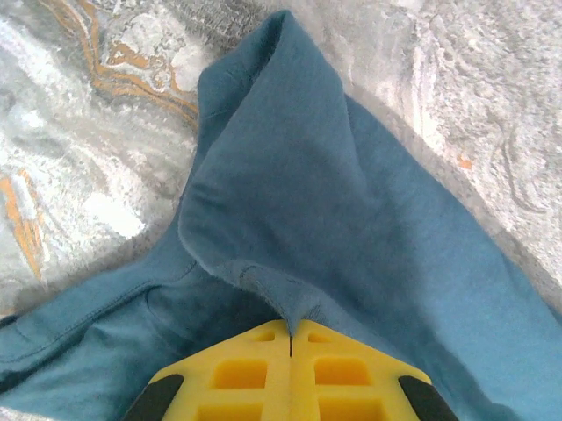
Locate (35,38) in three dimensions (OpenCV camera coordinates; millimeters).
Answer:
(-85, -59, 116)

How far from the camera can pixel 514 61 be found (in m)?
0.134

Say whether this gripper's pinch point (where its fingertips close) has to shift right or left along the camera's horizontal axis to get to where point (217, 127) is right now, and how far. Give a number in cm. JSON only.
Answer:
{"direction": "left", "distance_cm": 2.7}

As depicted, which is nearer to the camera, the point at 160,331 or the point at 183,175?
the point at 183,175

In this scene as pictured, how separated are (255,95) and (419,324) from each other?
138mm

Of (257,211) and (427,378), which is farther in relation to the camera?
(257,211)

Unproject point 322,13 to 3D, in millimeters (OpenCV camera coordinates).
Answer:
(13, -70, 121)

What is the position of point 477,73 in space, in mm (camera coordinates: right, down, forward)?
(76, -55, 135)

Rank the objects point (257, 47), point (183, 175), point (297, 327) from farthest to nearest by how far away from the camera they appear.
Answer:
point (183, 175), point (257, 47), point (297, 327)

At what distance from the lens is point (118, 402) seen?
0.580 ft

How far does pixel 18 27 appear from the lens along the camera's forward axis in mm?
114

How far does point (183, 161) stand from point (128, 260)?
0.181ft

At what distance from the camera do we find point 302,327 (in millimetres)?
85

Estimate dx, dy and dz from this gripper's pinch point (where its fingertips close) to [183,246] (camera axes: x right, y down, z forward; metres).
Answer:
(-0.042, -0.021, 0.044)

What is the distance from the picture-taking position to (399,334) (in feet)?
0.582

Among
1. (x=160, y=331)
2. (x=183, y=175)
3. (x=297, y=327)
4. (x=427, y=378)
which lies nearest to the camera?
(x=427, y=378)

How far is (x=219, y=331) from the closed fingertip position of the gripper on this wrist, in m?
0.082

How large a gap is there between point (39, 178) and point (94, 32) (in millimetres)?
62

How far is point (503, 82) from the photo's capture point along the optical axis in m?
0.137

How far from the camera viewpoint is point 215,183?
0.136m

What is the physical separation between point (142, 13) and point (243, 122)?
0.049 m

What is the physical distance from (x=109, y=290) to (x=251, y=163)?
3.39 inches

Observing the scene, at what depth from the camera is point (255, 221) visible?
14.7cm

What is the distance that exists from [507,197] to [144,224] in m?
0.167

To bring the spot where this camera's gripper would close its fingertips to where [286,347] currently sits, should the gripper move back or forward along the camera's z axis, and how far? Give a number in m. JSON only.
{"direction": "back", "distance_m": 0.019}

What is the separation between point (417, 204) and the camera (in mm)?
150

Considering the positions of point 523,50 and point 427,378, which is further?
point 523,50
